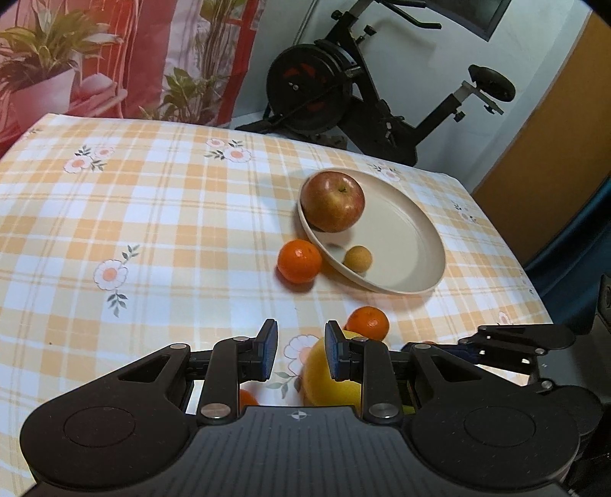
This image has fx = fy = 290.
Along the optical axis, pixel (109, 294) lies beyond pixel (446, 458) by 0.150m.
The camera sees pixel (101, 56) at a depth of 0.342m.
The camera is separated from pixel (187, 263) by 0.235m.
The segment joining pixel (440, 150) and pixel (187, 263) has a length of 1.432m.
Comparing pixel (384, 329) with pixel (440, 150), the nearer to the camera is pixel (384, 329).
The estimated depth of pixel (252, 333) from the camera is 0.218m.
